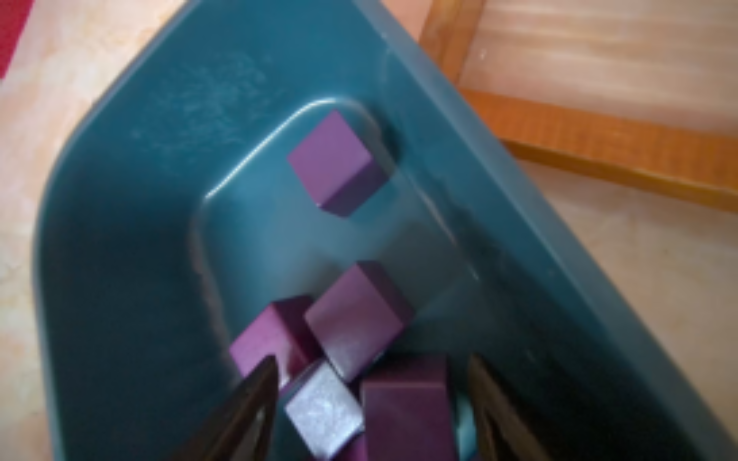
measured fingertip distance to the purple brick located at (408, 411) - 1.7 cm
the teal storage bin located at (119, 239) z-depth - 13.0 cm
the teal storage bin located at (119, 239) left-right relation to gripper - Left
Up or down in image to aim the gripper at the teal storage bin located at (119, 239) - Up
